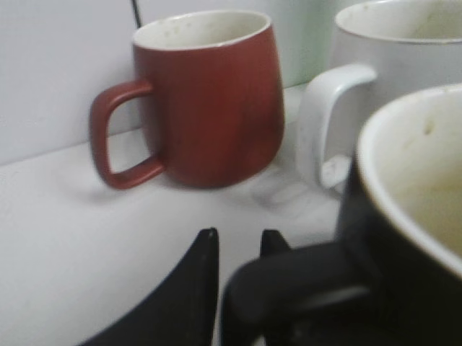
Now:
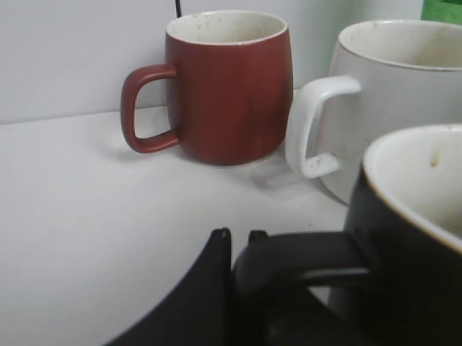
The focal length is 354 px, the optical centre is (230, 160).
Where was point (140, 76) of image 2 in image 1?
[110, 98]
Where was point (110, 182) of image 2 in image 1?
[87, 229]
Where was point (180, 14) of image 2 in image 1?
[141, 24]
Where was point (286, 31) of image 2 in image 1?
[271, 26]
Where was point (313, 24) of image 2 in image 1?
[284, 22]
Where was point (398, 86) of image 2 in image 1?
[421, 66]
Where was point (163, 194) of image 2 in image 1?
[155, 234]
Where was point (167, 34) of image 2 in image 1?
[134, 47]
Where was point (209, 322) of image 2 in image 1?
on the gripper
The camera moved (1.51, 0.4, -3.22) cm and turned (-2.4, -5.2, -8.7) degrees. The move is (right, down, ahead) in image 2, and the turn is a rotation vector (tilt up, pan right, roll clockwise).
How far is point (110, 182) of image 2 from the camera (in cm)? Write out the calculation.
In image 1: (87, 229)
Lens distortion: small
Without the rotation = (87, 229) rotated by (2.4, 5.2, 8.7) degrees = (117, 193)
Parallax in y = 193 - 182 = 11 px
Pixels from centre = 193 - 160 = 33 px
Depth = (focal length · move down - pixels from centre · move ahead) / parallax = (354 · 0.4 - 33 · (-3.22)) / 11 = (141.6 - (-106.26)) / 11 = 247.86 / 11 = 22.5 cm
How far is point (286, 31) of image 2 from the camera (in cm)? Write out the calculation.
In image 1: (271, 26)
Lens distortion: small
Without the rotation = (271, 26) rotated by (2.4, 5.2, 8.7) degrees = (327, 17)
Parallax in x = 327 - 286 = 41 px
Pixels from centre = 327 - 230 = 97 px
Depth = (focal length · move right - pixels from centre · move ahead) / parallax = (354 · 1.51 - 97 · (-3.22)) / 41 = (534.54 - (-312.34)) / 41 = 846.88 / 41 = 20.7 cm
